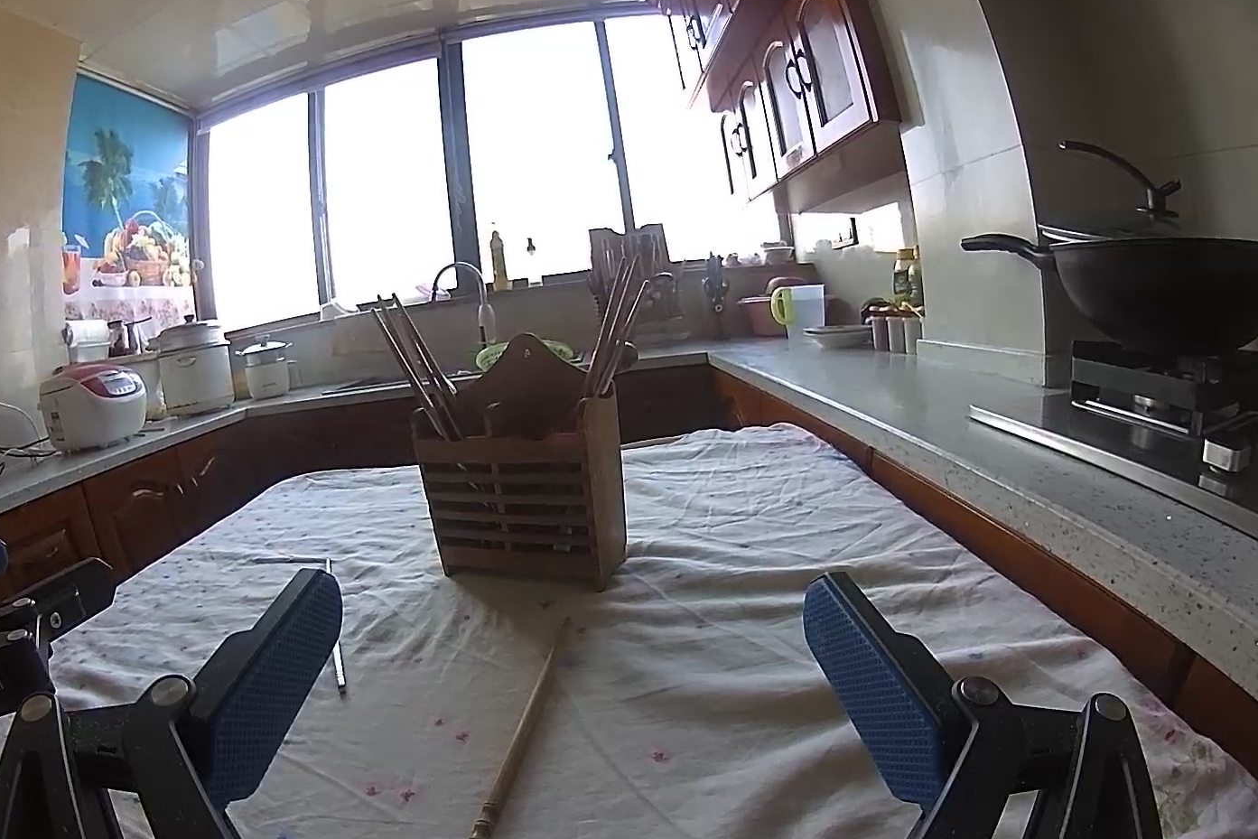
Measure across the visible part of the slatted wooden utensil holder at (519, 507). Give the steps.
Physical span ≈ 15.7 cm
Edge pixels: (430, 508), (622, 488)
Span in pixels = √((622 - 430)² + (508 - 488)²) = 193 px
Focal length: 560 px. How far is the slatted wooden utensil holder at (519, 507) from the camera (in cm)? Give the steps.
Distance from the camera = focal length · physical span / span in pixels = 560 · 15.7 / 193 = 45.6 cm
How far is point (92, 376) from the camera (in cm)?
96.9
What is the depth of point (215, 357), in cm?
150.6
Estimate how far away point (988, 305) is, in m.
0.714
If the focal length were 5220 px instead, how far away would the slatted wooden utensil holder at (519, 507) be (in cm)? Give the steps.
Distance from the camera = focal length · physical span / span in pixels = 5220 · 15.7 / 193 = 424.6 cm
